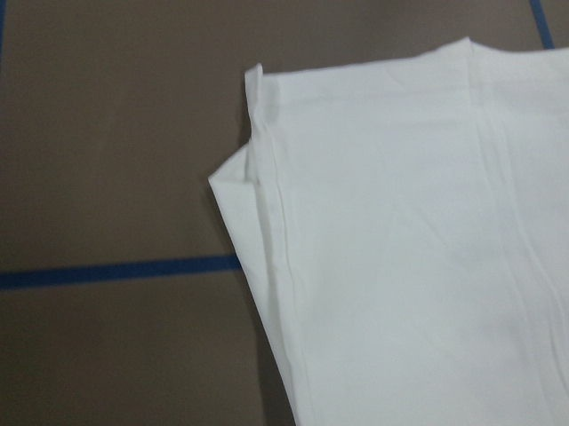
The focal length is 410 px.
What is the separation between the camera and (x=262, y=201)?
25.1 cm

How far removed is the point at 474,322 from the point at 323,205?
11.7 centimetres

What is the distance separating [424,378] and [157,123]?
225 mm

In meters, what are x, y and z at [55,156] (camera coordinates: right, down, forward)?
(-0.139, -0.036, 0.250)

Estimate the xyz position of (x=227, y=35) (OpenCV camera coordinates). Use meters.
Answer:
(-0.040, -0.124, 0.286)

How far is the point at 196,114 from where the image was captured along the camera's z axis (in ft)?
0.882

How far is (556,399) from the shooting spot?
0.250m

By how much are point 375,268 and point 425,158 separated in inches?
3.29

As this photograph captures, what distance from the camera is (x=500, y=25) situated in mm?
320

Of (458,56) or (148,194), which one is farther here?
(458,56)

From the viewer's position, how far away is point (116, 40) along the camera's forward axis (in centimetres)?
27.5

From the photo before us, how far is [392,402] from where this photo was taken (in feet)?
0.767

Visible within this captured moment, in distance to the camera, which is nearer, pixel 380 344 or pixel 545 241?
pixel 380 344

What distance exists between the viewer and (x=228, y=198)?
0.823 feet

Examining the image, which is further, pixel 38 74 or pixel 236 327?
pixel 38 74

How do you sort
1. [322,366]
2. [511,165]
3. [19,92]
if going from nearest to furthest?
1. [322,366]
2. [19,92]
3. [511,165]

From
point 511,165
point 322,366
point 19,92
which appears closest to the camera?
point 322,366

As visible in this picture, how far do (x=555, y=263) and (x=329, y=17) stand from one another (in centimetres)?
23.0

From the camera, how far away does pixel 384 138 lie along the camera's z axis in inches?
10.80

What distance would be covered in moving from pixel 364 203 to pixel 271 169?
0.062 metres

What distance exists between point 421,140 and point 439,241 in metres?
0.070

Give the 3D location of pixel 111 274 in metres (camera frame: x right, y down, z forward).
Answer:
(-0.100, 0.034, 0.238)

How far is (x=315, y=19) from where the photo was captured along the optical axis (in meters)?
0.298
